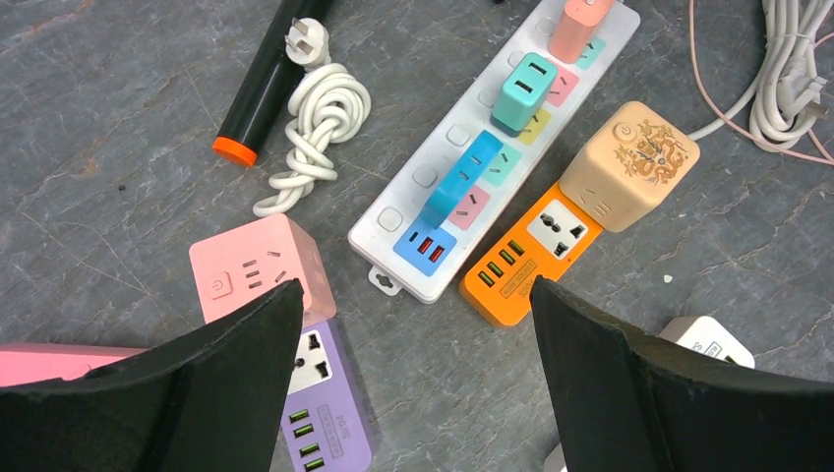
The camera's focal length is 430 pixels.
Operator: In a horizontally flipped copy of this photo, is the orange socket block near <540, 248> to the right or left of the white plug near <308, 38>?
Robot: Left.
Operator: Suppose a straight sweep across the picture passes the white plug and then the orange socket block near <540, 248>. Does it end on the left or right side?
Robot: Right.
Operator: Scanning the photo from top to bottom, do you reach the coloured power strip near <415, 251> before the white plug?
Robot: No.
